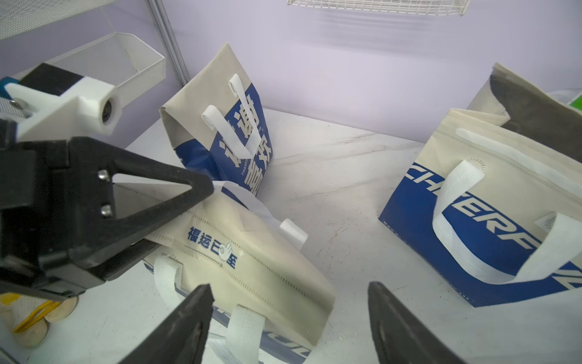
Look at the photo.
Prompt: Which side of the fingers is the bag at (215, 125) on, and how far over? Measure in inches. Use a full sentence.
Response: Taken left-right from the claw, the bag at (215, 125) is located 4.6 in left.

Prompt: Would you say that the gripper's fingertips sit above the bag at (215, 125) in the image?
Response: No.

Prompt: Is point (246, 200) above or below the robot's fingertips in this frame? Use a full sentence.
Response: In the frame, point (246, 200) is above the robot's fingertips.

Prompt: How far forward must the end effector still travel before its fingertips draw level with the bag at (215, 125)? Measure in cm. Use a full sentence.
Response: The bag at (215, 125) lies ahead of the gripper tips, along the gripper axis, by 26.0 cm.

